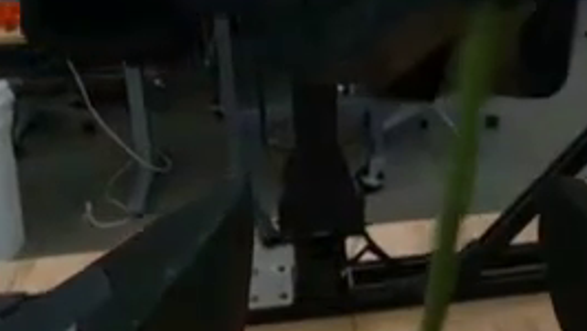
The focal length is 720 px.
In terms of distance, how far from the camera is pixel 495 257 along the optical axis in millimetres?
785

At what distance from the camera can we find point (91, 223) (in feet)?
9.152

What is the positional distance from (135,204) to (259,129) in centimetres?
58.6

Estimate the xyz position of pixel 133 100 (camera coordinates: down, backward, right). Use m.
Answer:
(-0.290, -3.154, -0.691)

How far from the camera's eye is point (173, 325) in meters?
0.071

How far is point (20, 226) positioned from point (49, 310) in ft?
9.261

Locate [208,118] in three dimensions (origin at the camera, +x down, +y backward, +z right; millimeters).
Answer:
(-251, -3702, -429)

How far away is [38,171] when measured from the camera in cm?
327.2

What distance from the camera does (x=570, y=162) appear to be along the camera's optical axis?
28.04 inches

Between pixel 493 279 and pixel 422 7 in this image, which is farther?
pixel 493 279

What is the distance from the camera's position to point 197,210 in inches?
3.68

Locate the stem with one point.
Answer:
(482, 62)

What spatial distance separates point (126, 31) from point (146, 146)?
301.6 cm

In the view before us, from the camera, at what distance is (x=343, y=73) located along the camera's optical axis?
0.431 feet

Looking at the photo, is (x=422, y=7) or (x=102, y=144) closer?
(x=422, y=7)

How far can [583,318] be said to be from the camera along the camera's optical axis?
9.1cm

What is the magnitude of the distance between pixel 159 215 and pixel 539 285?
85.65 inches

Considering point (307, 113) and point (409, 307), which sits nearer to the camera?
point (307, 113)
